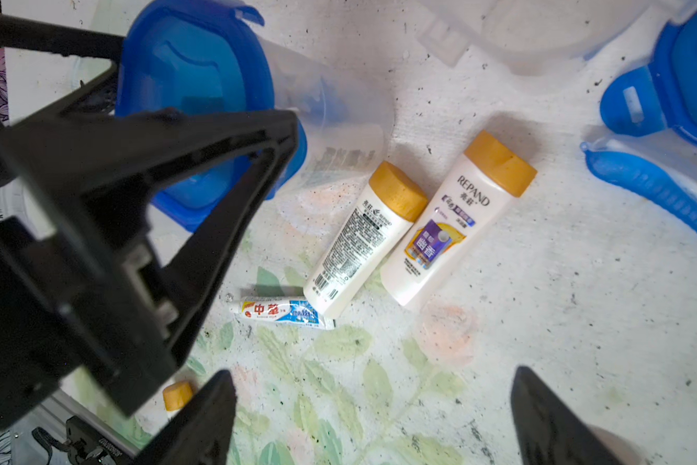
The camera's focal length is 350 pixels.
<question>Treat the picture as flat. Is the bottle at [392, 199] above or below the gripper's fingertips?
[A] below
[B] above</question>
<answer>[B]</answer>
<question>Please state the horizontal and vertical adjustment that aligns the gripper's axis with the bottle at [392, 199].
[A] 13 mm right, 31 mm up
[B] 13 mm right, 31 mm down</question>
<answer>[B]</answer>
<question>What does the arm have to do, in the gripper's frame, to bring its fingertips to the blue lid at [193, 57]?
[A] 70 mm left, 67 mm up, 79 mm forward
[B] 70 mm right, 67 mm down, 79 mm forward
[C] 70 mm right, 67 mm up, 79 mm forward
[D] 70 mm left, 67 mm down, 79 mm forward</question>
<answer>[A]</answer>
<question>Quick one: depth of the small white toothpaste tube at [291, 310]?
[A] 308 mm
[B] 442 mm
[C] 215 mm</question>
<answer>[A]</answer>
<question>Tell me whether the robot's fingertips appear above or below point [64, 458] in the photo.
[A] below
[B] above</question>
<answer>[B]</answer>
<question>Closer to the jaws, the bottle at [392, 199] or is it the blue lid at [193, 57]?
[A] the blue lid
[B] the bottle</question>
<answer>[A]</answer>
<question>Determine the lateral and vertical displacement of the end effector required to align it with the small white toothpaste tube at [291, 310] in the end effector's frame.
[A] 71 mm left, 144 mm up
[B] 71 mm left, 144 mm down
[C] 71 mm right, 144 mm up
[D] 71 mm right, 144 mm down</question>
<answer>[B]</answer>
